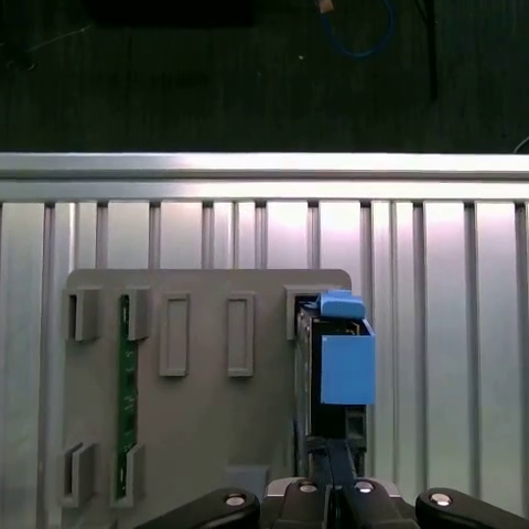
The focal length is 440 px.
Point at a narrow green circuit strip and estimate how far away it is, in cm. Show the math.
Pixel: (128, 347)
Opposite edges: (125, 495), (129, 299)
Size in pixels = sqrt((129 - 125)^2 + (495 - 299)^2) = 196 px
Real size ≈ 13.2 cm
Depth = focal length * real size / size in pixels = 440 * 13.2 / 196 = 29.6 cm
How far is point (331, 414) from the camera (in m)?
0.168
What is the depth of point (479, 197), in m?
0.332
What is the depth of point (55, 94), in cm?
112.6
